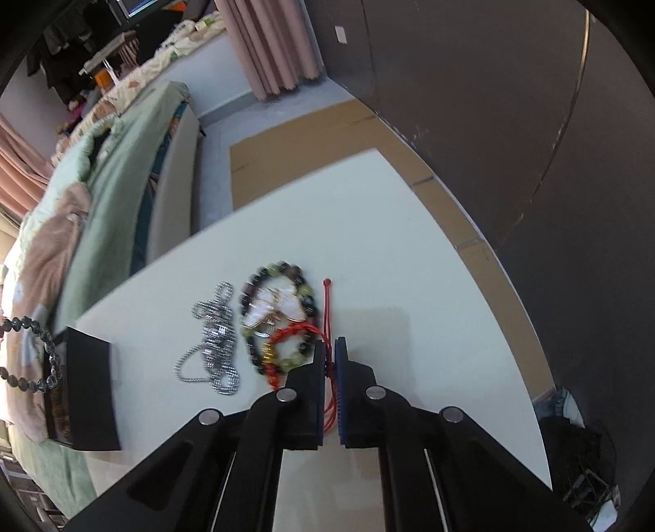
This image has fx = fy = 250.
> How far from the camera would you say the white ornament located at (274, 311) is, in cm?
The camera is 15.9 centimeters from the white ornament located at (274, 311).
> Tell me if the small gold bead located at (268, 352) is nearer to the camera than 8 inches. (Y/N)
Y.
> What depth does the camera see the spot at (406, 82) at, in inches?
Roughly 23.0 inches from the viewpoint.
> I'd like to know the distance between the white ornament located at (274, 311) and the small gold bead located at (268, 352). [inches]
Approximately 1.1 inches.
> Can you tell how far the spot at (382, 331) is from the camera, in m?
Estimated at 0.141 meters.
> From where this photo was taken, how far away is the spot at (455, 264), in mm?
I'd say 143 millimeters.
